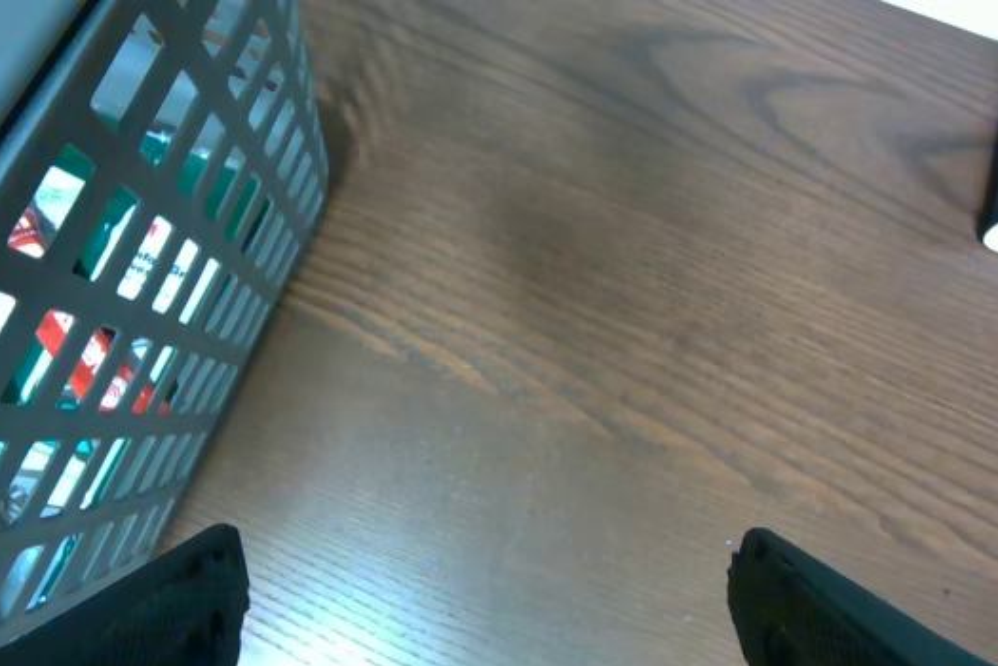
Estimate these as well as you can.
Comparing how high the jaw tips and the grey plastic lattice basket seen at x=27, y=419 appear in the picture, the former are lower.
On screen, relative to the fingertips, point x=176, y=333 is higher.
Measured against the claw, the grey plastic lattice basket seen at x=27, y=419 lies left.
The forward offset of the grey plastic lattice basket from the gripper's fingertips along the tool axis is 2.6 inches.
